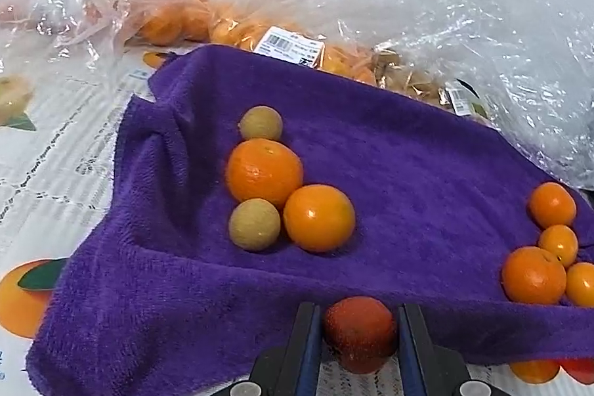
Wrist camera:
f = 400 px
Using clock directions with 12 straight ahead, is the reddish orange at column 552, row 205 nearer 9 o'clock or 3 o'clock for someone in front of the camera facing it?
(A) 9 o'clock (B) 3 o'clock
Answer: A
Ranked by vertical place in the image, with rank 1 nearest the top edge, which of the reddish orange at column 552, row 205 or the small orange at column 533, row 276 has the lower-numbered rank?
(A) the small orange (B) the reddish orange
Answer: B
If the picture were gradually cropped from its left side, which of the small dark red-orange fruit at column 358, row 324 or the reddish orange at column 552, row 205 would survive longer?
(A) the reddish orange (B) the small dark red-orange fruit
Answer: A
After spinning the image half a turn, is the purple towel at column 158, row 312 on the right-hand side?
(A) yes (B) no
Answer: A
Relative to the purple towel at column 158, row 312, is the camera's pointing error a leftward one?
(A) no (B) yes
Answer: A
